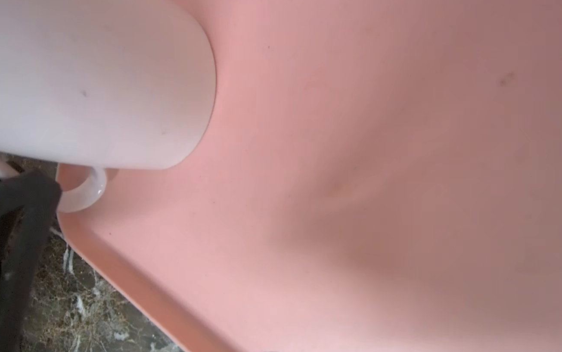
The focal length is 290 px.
Query: distance from camera to pixel (x=497, y=105), in centimetres?
Result: 10.5
Query: distance from camera to pixel (x=532, y=254), in centimetres?
Result: 10.1
Query: distance from camera to pixel (x=329, y=261), in centimetres?
Result: 12.4
